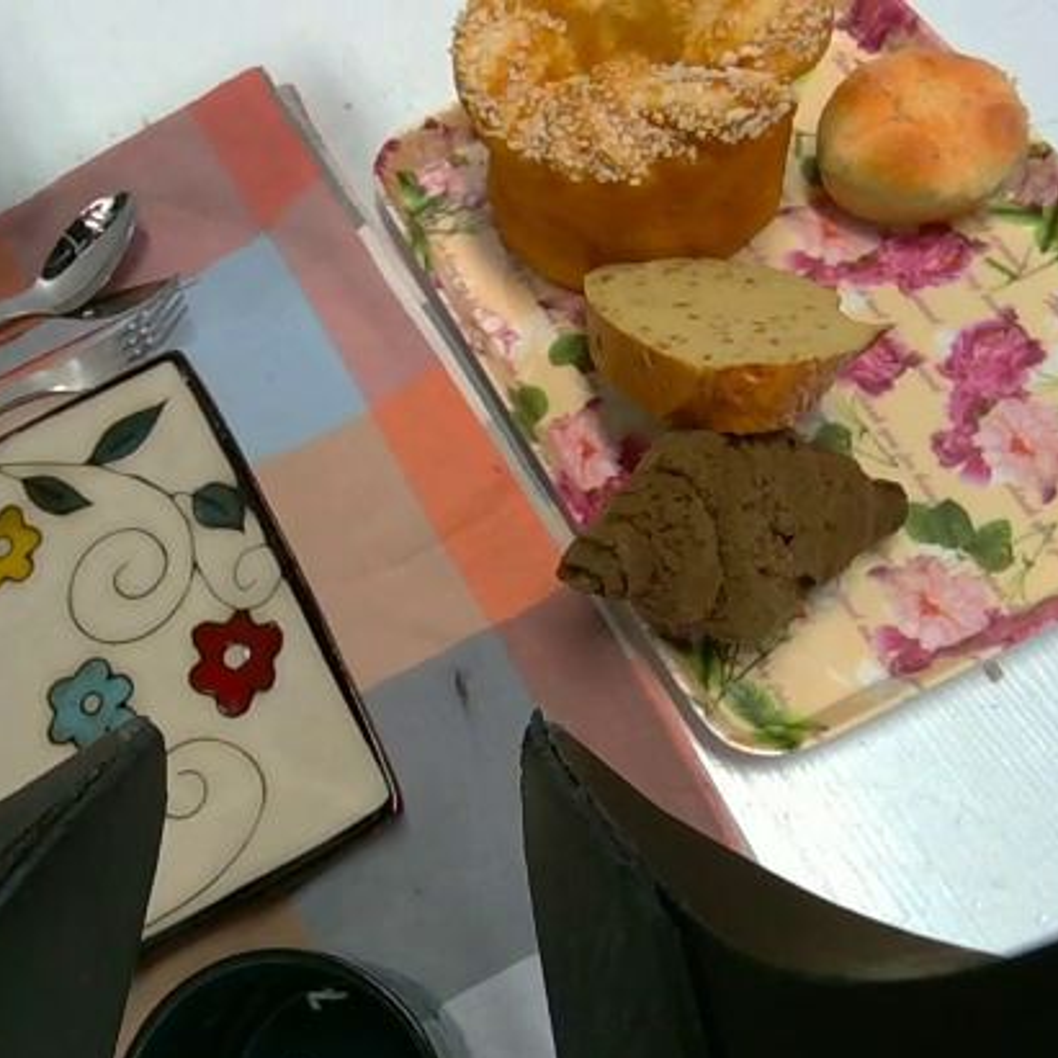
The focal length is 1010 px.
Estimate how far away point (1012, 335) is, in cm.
34.9
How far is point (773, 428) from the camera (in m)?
0.294
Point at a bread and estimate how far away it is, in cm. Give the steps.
Pixel: (925, 129)
Edges: (922, 50), (922, 222)
Apparent size = 222 − 50 = 172 px
Real size ≈ 5.8 cm
Depth = focal length × real size / apparent size = 1010 × 5.8 / 172 = 34.1 cm
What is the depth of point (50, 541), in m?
0.395
